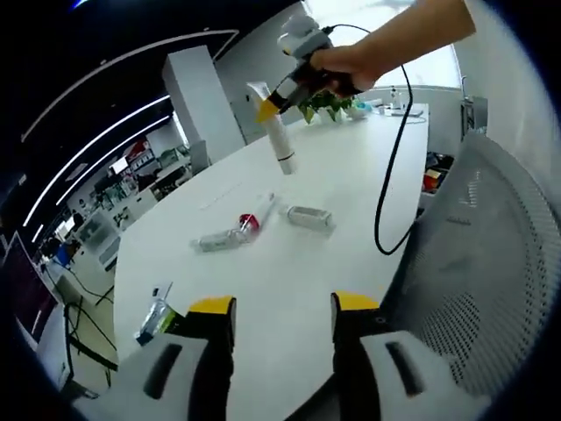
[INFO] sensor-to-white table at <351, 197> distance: 0.380 m.
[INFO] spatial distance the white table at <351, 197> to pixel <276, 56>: 3.118 m.
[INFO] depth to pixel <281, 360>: 0.165 m.
